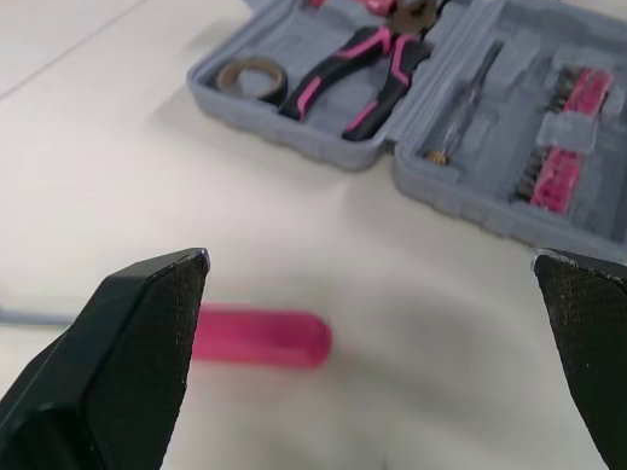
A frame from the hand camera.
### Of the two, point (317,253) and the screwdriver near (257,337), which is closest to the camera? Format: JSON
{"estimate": "screwdriver near (257,337)"}

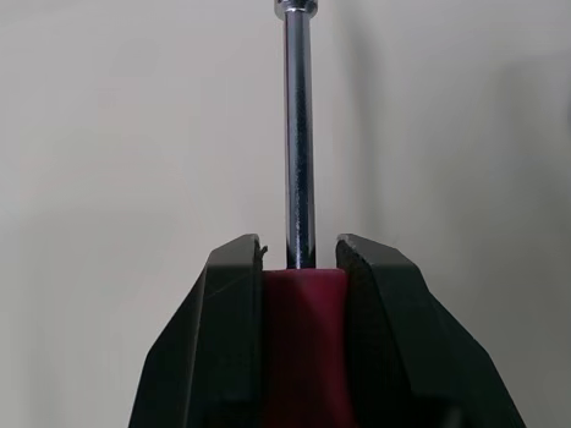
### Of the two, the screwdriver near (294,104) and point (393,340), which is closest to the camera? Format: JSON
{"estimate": "point (393,340)"}

